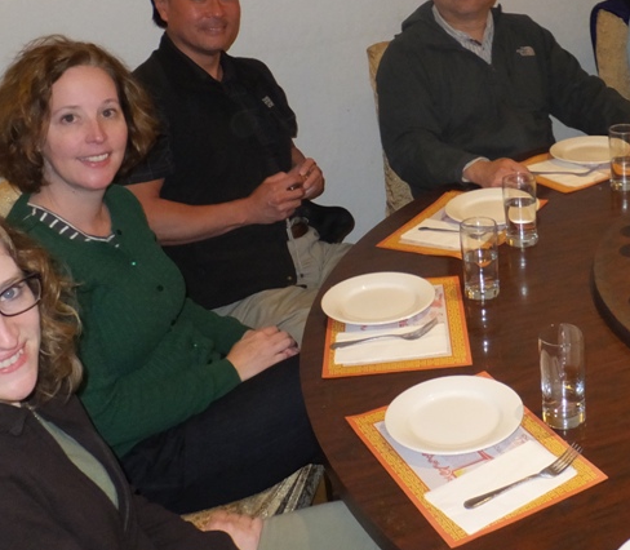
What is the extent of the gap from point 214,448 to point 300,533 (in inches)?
13.2

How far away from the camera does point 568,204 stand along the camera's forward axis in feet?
6.71

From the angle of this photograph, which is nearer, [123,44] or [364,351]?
[364,351]

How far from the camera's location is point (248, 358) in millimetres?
1918

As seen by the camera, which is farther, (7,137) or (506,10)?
(506,10)

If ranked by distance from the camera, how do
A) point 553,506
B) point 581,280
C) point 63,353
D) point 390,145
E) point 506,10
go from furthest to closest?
point 506,10 → point 390,145 → point 581,280 → point 63,353 → point 553,506

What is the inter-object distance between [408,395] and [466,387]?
0.09 m

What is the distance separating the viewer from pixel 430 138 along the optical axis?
2558 mm

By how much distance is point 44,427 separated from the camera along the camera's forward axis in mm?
1247

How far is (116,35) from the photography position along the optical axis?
297 centimetres

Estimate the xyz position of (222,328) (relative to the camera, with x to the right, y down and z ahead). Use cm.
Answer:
(-22, 13, 211)

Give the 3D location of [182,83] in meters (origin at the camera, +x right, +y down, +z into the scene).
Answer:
(-0.36, -0.53, 2.44)

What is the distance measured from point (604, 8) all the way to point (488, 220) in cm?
219

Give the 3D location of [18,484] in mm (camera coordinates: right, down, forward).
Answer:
(-366, 259, 1109)

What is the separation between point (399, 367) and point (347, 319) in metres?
0.17

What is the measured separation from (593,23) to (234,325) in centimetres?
221

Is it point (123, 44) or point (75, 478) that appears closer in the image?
point (75, 478)

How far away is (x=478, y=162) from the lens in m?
2.25

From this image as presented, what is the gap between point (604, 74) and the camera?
11.5ft

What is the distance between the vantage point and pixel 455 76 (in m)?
2.76

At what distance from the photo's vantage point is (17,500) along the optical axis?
3.57 ft

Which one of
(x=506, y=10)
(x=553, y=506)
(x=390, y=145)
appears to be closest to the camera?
(x=553, y=506)

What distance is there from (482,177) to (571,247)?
1.45 ft
